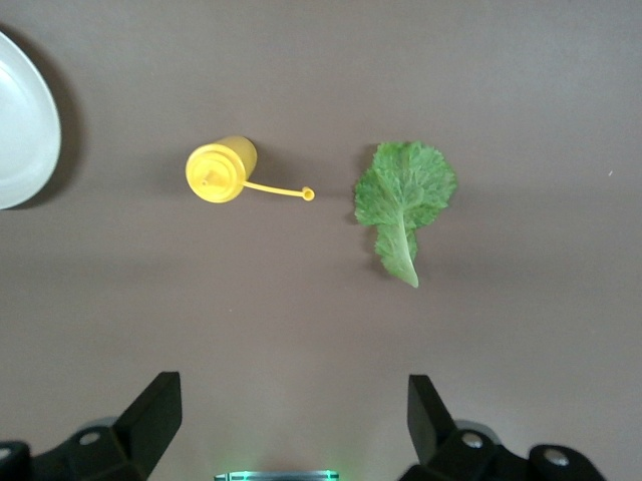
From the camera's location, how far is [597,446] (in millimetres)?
642

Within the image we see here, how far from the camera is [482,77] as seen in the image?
433 mm

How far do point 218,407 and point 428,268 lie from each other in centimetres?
36.2

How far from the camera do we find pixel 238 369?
1.783 ft

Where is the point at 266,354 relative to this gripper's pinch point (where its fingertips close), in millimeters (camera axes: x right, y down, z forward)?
(-69, 96, 374)

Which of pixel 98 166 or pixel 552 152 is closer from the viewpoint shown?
pixel 98 166

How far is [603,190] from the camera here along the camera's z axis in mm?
489

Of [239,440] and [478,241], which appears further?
[239,440]

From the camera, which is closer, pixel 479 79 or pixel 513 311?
pixel 479 79

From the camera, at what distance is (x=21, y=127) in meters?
0.411

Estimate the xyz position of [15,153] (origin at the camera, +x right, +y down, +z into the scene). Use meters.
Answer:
(-0.336, -0.097, 0.419)

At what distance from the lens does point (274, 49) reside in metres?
0.409

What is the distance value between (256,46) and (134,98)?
0.143 metres

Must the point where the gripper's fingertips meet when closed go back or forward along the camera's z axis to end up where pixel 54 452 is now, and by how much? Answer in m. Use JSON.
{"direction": "back", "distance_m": 0.063}

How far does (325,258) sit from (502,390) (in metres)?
0.352

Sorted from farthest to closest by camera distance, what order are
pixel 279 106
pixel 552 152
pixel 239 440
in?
pixel 239 440, pixel 552 152, pixel 279 106

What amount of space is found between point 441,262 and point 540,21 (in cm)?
29.2

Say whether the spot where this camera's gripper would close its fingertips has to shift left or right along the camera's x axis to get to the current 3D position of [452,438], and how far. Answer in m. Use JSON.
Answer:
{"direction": "right", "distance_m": 0.047}

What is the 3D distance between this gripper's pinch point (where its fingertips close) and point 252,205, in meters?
0.327

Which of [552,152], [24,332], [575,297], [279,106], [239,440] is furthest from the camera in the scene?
[239,440]

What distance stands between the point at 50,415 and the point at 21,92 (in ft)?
1.432

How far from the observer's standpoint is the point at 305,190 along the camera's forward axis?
33.0 centimetres

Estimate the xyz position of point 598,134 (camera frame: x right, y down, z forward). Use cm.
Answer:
(33.1, -13.0, 46.4)

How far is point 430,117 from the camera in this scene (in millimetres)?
444

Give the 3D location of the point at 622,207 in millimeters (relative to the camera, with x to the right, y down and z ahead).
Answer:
(387, -45, 498)

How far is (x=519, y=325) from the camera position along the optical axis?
1.802 ft

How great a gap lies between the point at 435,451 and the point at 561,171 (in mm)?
476
